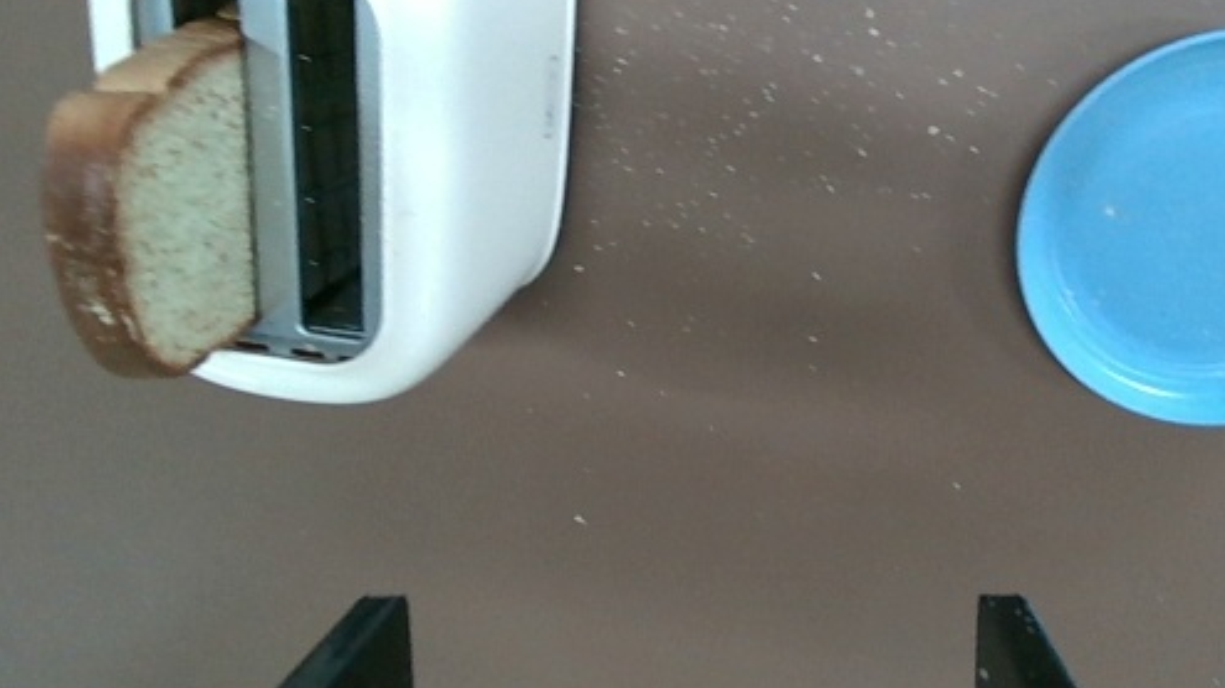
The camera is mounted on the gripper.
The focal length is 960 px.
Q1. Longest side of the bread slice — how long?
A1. 103 millimetres

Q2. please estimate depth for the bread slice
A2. 284 millimetres

